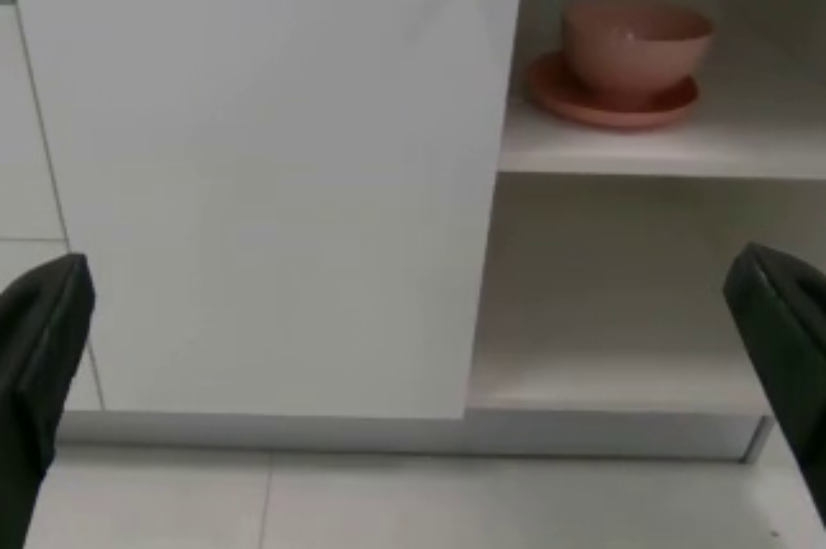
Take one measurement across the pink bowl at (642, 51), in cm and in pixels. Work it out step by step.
Actual size ~ 12.9 cm
Opposite edges: (565, 51), (706, 51)
Apparent size = 706 - 565 = 141 px
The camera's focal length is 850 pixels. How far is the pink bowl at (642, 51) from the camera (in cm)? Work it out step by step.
Distance from the camera = focal length * actual size / apparent size = 850 * 12.9 / 141 = 77.8 cm
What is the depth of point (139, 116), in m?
0.710
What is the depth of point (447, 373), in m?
0.875
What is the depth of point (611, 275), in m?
1.072
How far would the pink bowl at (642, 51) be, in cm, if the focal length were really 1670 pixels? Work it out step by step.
Distance from the camera = focal length * actual size / apparent size = 1670 * 12.9 / 141 = 152.8 cm
